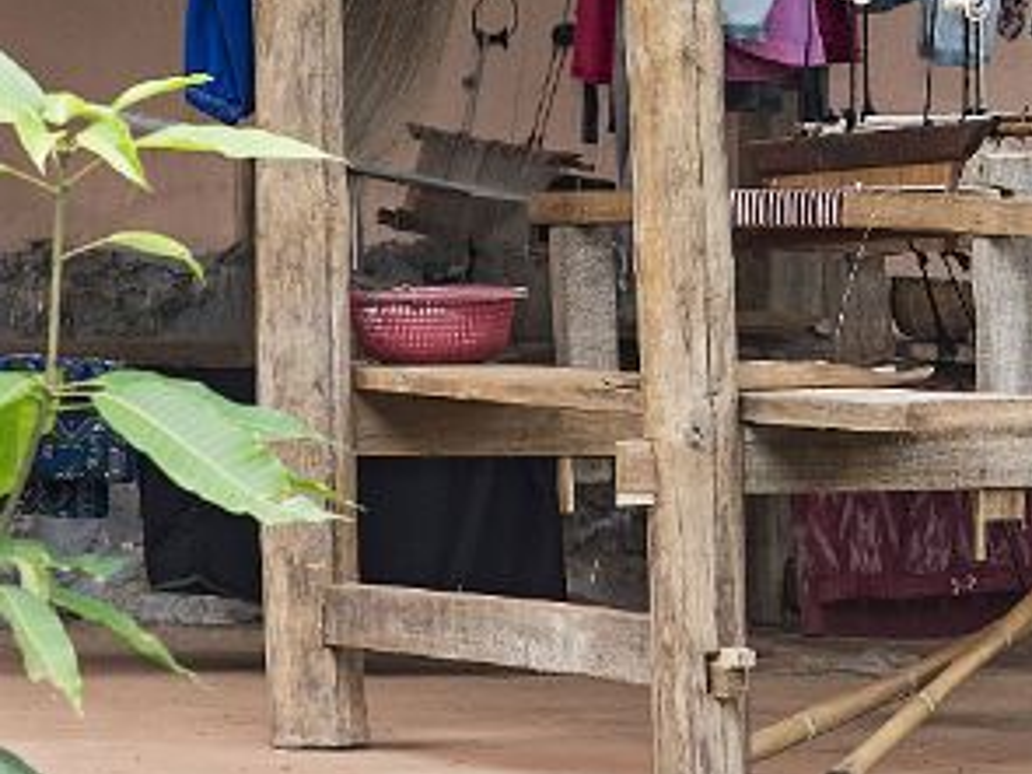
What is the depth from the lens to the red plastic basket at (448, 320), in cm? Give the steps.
Edges: (352, 325), (514, 325)
True span across the line of sight ≈ 29.2 cm
Span in pixels = 514 - 352 = 162 px
Focal length ≈ 8560 px
Depth = focal length × true span / span in pixels = 8560 × 29.2 / 162 = 1542.9 cm
